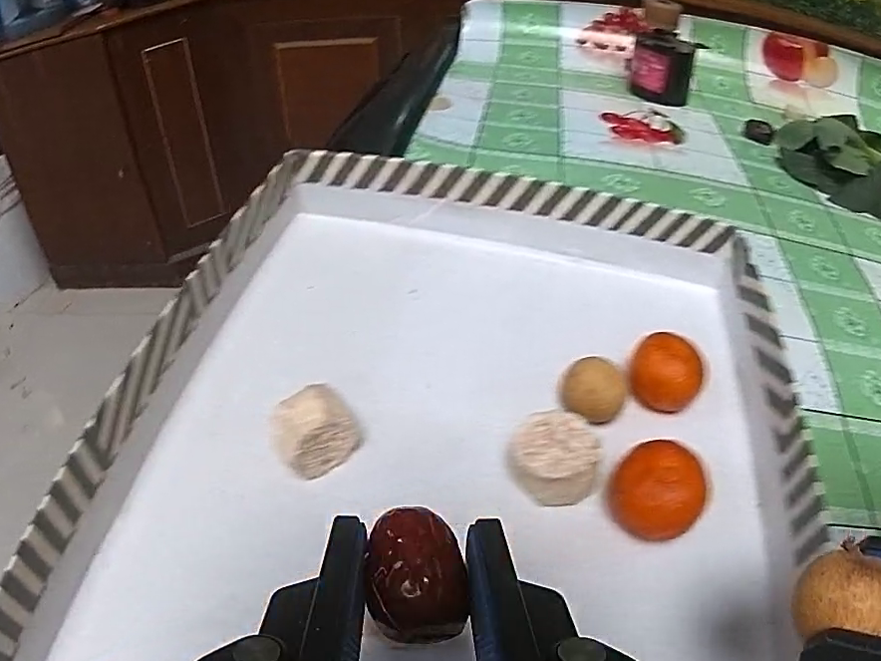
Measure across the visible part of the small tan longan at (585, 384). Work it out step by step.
Physical span ≈ 2.6 cm
Edge pixels: (563, 373), (625, 404)
Span in the image = √((625 - 563)² + (404 - 373)²) = 69 px
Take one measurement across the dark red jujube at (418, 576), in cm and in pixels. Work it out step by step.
Physical span ≈ 2.8 cm
Edge pixels: (418, 506), (418, 643)
Span in the image = 643 - 506 = 137 px
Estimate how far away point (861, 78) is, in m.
0.461
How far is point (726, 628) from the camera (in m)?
0.167
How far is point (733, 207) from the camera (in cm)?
34.4
